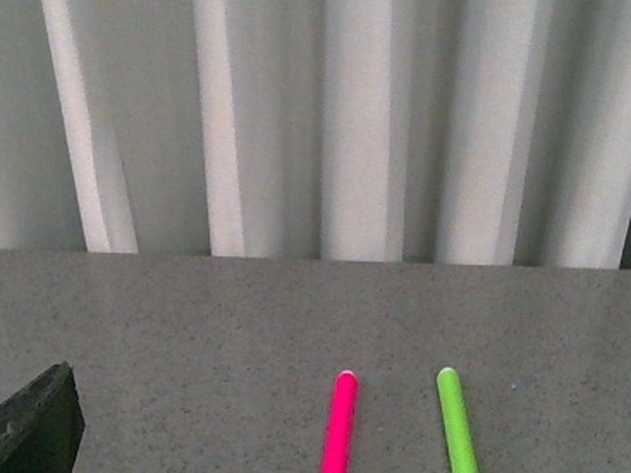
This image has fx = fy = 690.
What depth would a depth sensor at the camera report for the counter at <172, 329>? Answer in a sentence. The camera depth at the counter at <172, 329> is 55.8 cm.
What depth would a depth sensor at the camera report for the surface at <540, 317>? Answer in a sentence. The camera depth at the surface at <540, 317> is 57.8 cm.
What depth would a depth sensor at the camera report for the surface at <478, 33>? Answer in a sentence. The camera depth at the surface at <478, 33> is 55.7 cm.
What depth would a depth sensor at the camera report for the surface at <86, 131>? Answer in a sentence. The camera depth at the surface at <86, 131> is 58.8 cm.
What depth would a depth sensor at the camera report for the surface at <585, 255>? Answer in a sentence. The camera depth at the surface at <585, 255> is 65.0 cm.
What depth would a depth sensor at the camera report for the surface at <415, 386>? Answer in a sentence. The camera depth at the surface at <415, 386> is 50.0 cm.
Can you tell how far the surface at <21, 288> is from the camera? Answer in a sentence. The surface at <21, 288> lies at roughly 60.8 cm from the camera.
